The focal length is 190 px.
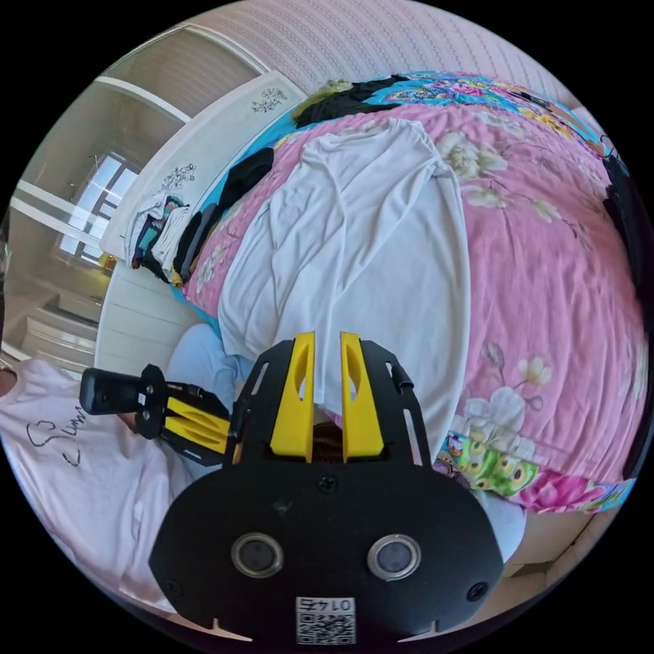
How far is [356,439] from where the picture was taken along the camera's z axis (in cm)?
6.1

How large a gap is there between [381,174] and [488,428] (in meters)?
0.44

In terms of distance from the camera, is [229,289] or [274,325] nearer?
[274,325]

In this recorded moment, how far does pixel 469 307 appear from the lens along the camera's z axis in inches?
6.71

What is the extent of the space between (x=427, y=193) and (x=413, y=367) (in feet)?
0.88

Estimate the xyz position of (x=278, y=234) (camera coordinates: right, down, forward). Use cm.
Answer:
(-10.4, -21.0, 36.8)

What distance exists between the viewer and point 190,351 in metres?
0.45

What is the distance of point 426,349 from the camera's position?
7.48 inches

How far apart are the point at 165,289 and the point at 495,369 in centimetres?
161.9

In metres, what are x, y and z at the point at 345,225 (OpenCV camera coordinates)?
(0.028, -0.175, 0.282)

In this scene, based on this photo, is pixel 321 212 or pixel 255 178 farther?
pixel 255 178

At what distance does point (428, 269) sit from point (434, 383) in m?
0.13

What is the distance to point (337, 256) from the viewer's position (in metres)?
0.27

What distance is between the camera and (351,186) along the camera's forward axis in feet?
1.03

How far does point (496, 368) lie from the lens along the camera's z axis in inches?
5.83

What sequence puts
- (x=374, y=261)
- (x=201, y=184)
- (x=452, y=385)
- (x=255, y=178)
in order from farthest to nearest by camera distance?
(x=201, y=184), (x=255, y=178), (x=374, y=261), (x=452, y=385)

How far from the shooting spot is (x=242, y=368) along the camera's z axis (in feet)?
1.68

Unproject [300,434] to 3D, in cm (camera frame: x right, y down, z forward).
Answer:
(-1.0, 3.6, 6.2)

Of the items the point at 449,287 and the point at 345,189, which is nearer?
the point at 449,287

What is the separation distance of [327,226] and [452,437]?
357 millimetres

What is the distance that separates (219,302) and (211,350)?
14.0cm

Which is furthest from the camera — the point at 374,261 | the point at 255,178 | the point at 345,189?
the point at 255,178

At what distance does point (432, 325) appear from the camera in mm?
191
